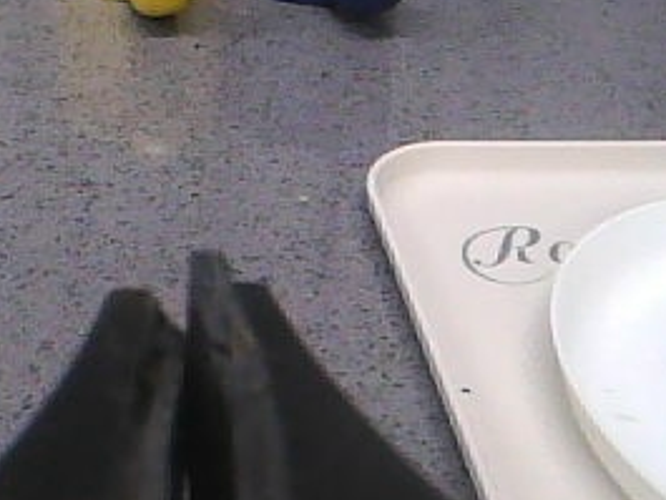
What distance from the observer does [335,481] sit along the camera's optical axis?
85mm

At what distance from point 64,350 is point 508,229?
0.164 metres

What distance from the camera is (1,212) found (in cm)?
41.9

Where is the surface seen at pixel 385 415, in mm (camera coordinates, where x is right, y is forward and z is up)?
(14, 359, -46)

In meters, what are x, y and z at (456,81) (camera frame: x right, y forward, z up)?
(0.053, 0.535, 0.072)

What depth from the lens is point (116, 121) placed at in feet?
1.568

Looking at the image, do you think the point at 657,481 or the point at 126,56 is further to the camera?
the point at 126,56

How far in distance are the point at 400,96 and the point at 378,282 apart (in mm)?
133

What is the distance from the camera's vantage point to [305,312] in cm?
39.1

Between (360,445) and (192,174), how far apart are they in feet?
1.208

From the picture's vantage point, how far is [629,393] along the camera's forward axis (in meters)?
0.376

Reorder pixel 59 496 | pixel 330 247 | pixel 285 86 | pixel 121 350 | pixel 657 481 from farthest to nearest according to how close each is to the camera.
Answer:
pixel 285 86 → pixel 330 247 → pixel 657 481 → pixel 121 350 → pixel 59 496

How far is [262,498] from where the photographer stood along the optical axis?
0.282 feet

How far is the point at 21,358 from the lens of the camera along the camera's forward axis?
359 millimetres

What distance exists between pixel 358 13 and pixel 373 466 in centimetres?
51.5

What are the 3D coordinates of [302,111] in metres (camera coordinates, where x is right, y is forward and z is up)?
(-0.012, 0.501, 0.056)

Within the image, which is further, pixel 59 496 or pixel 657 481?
pixel 657 481

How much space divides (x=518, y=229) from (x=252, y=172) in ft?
0.318

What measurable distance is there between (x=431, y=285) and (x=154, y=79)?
0.168 meters

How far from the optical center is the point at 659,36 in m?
0.595

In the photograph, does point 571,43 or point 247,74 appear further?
point 571,43

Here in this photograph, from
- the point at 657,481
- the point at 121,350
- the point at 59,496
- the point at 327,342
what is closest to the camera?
the point at 59,496

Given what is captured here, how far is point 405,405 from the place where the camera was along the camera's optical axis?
363mm
